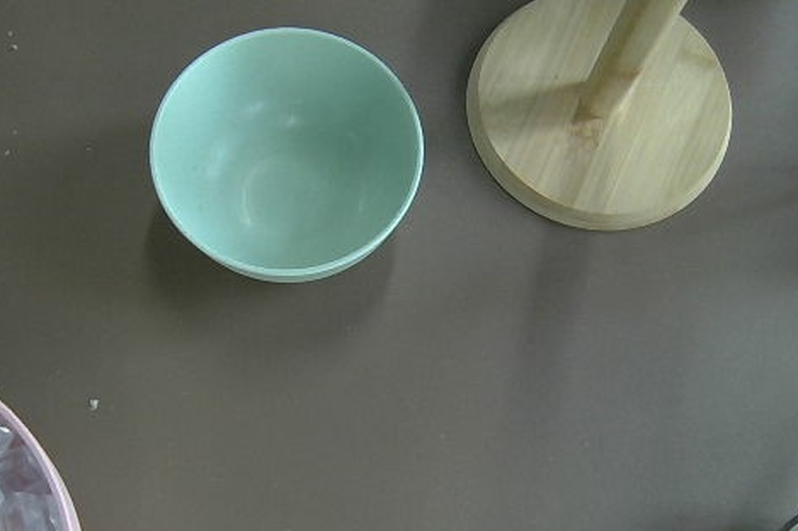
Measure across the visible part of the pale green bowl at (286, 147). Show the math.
True size: about 13.2 cm
Edges: (194, 244), (378, 60)
Apparent size = sqrt((378 - 194)^2 + (244 - 60)^2) = 260 px
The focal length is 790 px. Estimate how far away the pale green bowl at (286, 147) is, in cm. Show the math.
Depth = focal length * true size / apparent size = 790 * 13.2 / 260 = 40.1 cm
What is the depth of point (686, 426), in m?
0.415
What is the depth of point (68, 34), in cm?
46.4
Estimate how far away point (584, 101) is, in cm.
43.5
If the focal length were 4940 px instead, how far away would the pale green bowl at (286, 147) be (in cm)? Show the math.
Depth = focal length * true size / apparent size = 4940 * 13.2 / 260 = 250.8 cm
